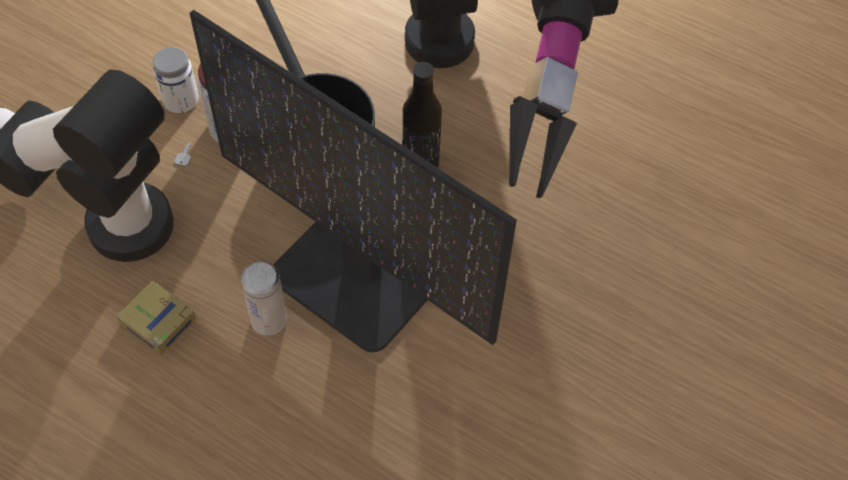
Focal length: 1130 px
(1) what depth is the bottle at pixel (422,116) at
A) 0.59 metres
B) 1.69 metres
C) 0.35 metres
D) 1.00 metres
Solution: B
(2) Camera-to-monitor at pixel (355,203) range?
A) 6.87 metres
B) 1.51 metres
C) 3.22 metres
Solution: B
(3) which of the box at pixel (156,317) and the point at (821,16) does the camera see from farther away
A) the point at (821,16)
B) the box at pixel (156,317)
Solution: A
